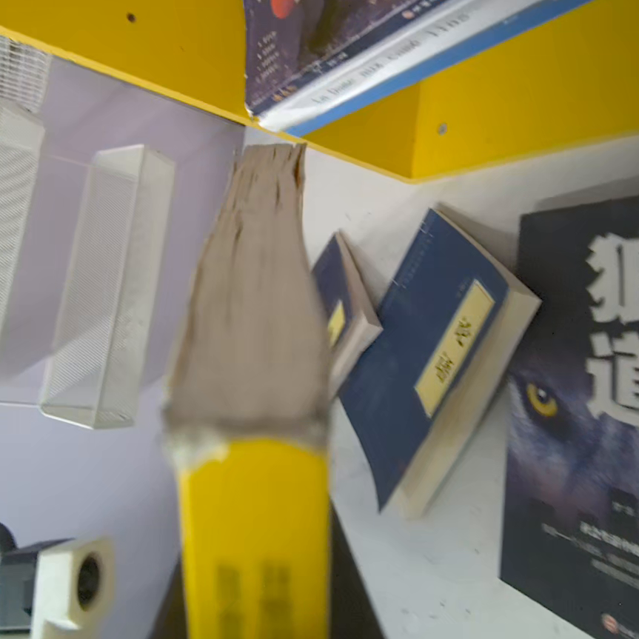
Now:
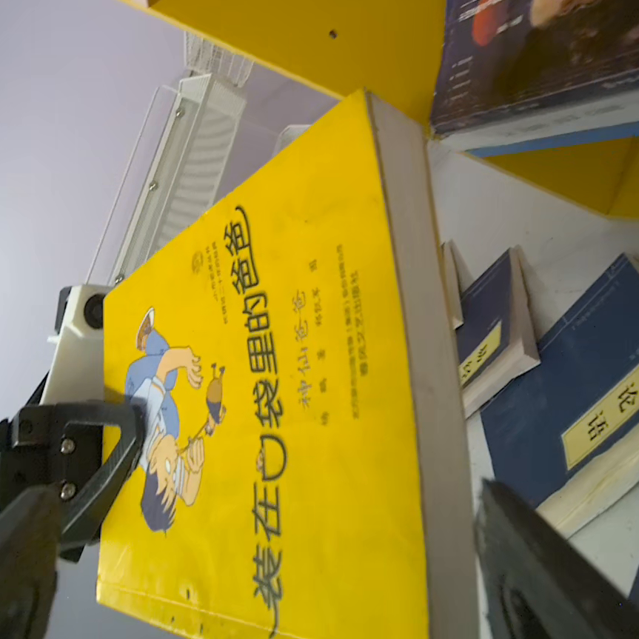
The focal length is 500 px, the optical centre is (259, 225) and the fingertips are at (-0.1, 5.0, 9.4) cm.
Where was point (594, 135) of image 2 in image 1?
[393, 84]
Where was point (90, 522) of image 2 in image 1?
out of view
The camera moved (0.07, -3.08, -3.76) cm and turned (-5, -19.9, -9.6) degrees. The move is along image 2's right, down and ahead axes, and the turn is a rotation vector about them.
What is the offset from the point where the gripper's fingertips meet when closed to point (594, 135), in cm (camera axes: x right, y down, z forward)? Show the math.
In image 1: (393, 84)
Lens distortion: small
Corrected for the turn = (393, 84) rotated by (5, 19.9, 9.6) degrees = (649, 50)
Shift in y = 50 - 135 = -85 px
Pixels from centre = 50 - 225 = -175 px
Depth = (focal length · move down - pixels from centre · move ahead) / shift = (500 · (-3.08) - (-175) · (-3.76)) / (-85) = (-1540 - 658) / (-85) = -2198 / (-85) = 25.9 cm
Right of the camera ≈ 17.4 cm
Down from the camera ≈ -4.4 cm
Offset = (right, down, depth) - fingertips = (17.4, -4.4, 25.9) - (-0.1, 5.0, 9.4) = (17.5, -9.4, 16.5) cm
Between the fingers? no
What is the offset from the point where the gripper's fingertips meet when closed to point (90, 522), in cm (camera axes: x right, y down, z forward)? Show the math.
In image 1: out of view, so can't triangulate
Depth ≈ 24.9 cm
Right of the camera ≈ -8.4 cm
Down from the camera ≈ 13.9 cm
Offset = (right, down, depth) - fingertips = (-8.4, 13.9, 24.9) - (-0.1, 5.0, 9.4) = (-8.3, 8.9, 15.5) cm
Between the fingers? no
